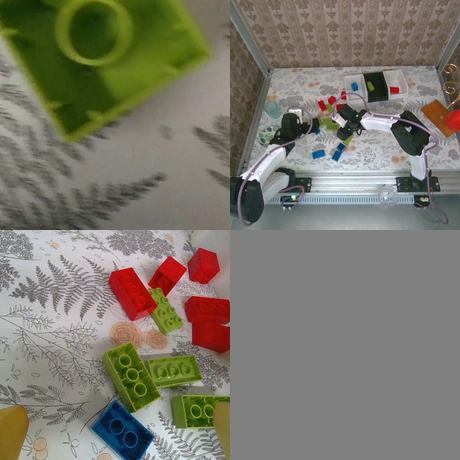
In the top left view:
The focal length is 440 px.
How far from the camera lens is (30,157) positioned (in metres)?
0.103

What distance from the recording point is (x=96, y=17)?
0.297 ft

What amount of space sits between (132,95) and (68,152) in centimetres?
2.1

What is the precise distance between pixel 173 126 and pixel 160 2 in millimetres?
29

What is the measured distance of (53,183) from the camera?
0.340 feet

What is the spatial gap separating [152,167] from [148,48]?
2.8cm

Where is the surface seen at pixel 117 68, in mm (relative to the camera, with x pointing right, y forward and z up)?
(0, 98, 11)

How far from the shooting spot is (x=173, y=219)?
10.3cm

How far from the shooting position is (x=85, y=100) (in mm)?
95

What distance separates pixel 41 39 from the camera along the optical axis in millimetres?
95

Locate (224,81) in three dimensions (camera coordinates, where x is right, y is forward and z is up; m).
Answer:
(0.025, 0.101, 0.008)

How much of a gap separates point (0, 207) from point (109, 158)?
0.096 feet

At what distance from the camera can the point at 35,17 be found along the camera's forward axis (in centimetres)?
9.6

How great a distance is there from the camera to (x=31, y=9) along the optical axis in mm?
96

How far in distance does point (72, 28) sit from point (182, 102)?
3.2 cm

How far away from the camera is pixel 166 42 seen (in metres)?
0.094

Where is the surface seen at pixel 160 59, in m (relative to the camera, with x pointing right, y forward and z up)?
(0.010, 0.096, 0.012)
